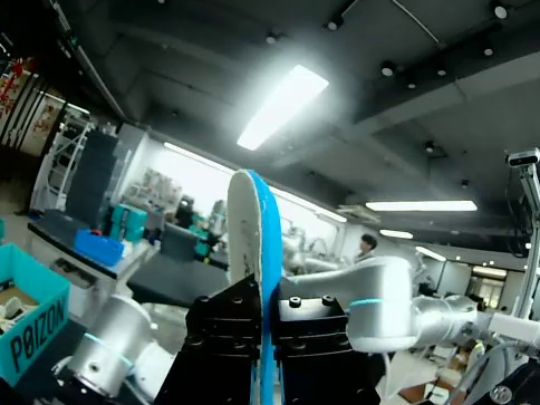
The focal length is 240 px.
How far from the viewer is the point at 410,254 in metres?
5.383

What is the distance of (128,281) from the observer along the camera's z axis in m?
1.127

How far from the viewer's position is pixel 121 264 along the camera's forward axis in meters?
1.329

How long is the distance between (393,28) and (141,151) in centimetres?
511.3

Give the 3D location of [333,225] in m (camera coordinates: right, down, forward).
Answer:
(1.404, 0.528, 5.125)

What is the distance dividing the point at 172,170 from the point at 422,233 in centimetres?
629.9

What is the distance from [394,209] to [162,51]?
4782mm

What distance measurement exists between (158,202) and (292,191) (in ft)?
9.293

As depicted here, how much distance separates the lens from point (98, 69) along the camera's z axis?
8.763 feet

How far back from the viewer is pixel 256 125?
294.3 cm

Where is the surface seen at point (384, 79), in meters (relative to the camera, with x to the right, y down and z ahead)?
(1.229, -1.290, 2.054)

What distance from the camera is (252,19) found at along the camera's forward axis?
6.176 ft

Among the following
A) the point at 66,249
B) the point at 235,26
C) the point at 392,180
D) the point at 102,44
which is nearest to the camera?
the point at 66,249

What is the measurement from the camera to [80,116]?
331.7 cm

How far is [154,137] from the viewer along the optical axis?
4.771 m

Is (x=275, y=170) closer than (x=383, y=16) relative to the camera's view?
No

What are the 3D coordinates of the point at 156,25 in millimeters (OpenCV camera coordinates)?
(-1431, -2233, 2098)

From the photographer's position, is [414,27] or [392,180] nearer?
[414,27]

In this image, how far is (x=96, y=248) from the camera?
1214 mm

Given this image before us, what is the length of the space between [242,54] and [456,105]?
2621 mm

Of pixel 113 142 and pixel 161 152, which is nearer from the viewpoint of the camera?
pixel 113 142

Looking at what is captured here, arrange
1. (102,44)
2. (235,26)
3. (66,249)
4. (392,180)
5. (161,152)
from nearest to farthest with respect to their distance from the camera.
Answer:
1. (66,249)
2. (235,26)
3. (102,44)
4. (392,180)
5. (161,152)

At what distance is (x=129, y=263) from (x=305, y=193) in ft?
13.014
